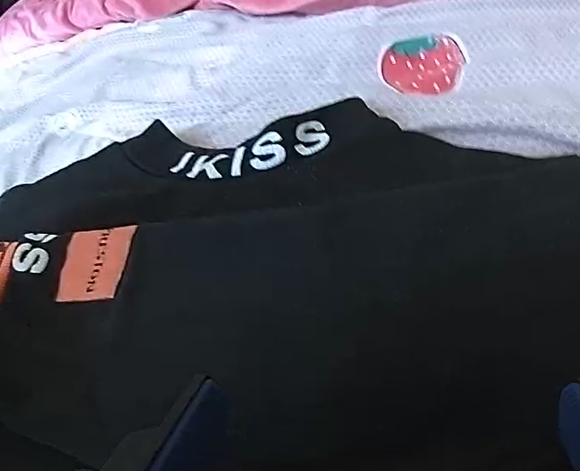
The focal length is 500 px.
I'd like to know the distance between pixel <214, 225> and pixel <543, 76>.
A: 45.1 centimeters B: 21.1 centimeters
B
If you stretched a string from pixel <279, 275> straight to pixel <471, 384>, how long would it be?
A: 0.8 centimeters B: 1.8 centimeters C: 8.8 centimeters D: 4.0 centimeters
C
Is pixel <536, 439> less than 7.8 centimeters out from the lens?
A: Yes B: No
B
Pick the farther one: pixel <214, 225> or pixel <345, 89>.
A: pixel <345, 89> B: pixel <214, 225>
A
Between pixel <574, 345> and pixel <279, 275>, which is further from where the shot was taken?
A: pixel <279, 275> B: pixel <574, 345>
A
